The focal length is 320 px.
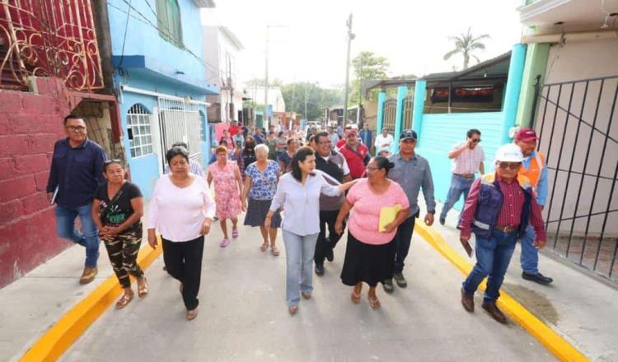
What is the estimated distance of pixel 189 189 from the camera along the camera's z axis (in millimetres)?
2781

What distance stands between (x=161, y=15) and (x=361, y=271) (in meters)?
8.27

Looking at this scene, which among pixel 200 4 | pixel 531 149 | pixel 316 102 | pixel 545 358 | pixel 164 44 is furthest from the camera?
pixel 316 102

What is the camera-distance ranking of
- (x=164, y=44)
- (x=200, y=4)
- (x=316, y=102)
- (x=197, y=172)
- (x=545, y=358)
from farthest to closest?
1. (x=316, y=102)
2. (x=200, y=4)
3. (x=164, y=44)
4. (x=197, y=172)
5. (x=545, y=358)

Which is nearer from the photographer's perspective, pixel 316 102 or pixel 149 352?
pixel 149 352

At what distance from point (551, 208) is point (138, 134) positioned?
795 centimetres

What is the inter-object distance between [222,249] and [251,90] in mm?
41721

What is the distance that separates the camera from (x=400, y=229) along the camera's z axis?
357 cm

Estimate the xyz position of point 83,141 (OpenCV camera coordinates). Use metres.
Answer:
(-2.34, -0.41, 3.31)

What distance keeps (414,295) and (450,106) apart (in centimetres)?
1036

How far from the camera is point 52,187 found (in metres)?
3.30

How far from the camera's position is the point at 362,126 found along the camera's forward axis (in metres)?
16.3

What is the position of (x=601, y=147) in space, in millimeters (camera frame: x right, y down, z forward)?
(4480, -512, 4883)

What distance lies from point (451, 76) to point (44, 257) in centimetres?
1136

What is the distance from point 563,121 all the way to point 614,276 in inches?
90.1

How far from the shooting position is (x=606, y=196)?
203 inches

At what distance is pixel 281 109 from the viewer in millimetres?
43219

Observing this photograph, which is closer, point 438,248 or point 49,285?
point 49,285

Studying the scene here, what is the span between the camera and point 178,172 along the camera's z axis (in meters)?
2.73

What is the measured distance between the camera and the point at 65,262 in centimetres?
393

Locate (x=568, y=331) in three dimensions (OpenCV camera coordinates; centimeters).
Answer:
(227, 132, 278)

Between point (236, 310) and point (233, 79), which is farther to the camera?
point (233, 79)

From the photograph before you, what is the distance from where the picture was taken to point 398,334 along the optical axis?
2.83 m
